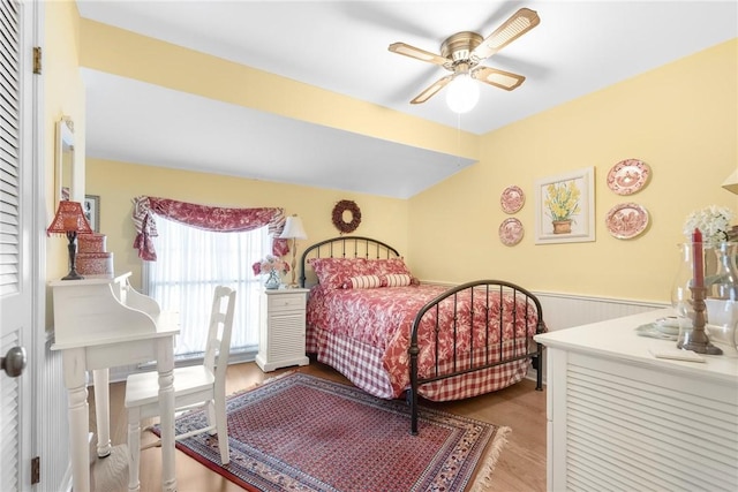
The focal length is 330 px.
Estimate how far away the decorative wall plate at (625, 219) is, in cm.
259.8
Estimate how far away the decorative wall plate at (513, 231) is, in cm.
339.7
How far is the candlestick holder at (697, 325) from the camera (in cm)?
95.8
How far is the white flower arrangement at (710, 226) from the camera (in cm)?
135.8
